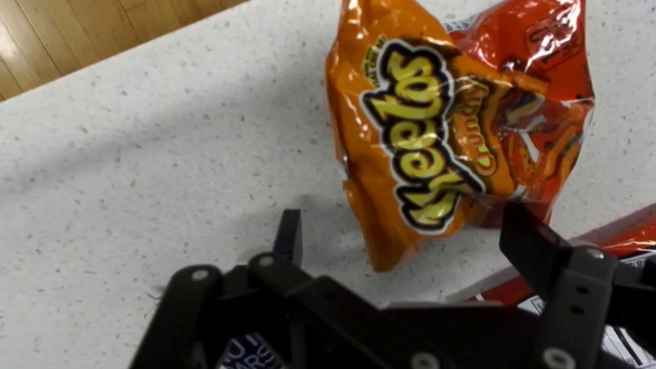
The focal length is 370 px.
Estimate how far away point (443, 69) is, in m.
0.12
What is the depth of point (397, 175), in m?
0.12
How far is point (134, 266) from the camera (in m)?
0.20
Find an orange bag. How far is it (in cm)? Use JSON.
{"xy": [463, 101], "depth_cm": 11.7}
